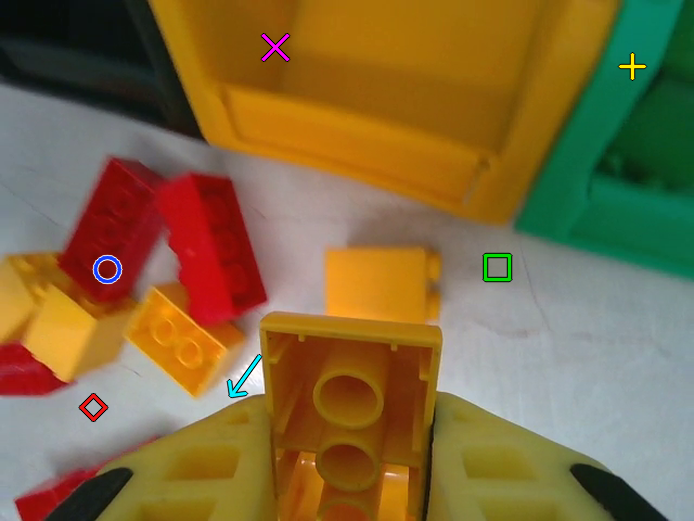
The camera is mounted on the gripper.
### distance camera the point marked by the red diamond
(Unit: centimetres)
~24.2 cm

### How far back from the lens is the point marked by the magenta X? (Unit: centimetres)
~17.7 cm

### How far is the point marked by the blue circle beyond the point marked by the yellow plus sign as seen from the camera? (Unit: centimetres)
~11.5 cm

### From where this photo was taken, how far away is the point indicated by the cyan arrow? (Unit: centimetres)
~21.7 cm

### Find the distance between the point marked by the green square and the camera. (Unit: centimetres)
~17.7 cm

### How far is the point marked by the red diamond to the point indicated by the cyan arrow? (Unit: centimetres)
~9.1 cm

